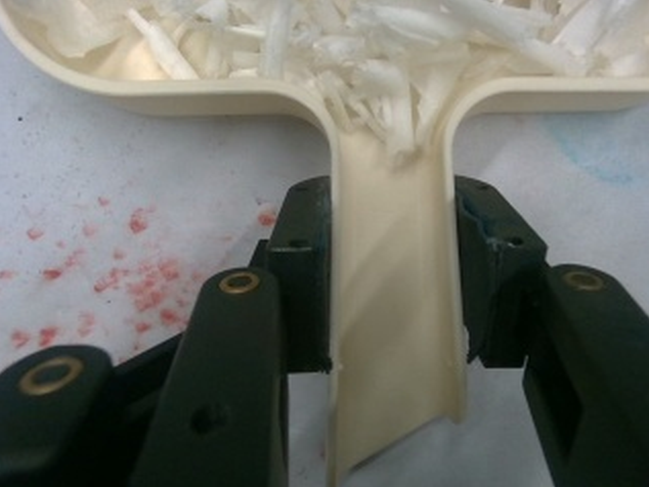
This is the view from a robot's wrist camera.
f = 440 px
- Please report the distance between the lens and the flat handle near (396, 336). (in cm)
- About 9.0 cm
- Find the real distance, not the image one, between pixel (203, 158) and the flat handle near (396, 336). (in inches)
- About 2.6 in
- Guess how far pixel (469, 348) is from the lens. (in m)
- About 0.080 m
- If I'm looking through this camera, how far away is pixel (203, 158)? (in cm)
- About 11.5 cm
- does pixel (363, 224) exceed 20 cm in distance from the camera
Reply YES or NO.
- NO
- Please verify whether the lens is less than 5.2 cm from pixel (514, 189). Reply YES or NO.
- NO
